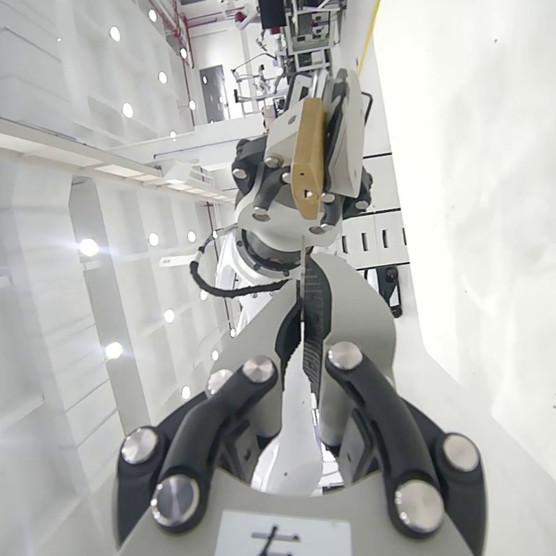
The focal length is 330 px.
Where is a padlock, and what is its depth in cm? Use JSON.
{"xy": [309, 157], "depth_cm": 16.4}
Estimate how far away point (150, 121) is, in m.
5.948
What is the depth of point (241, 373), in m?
0.095
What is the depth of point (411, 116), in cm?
47.4
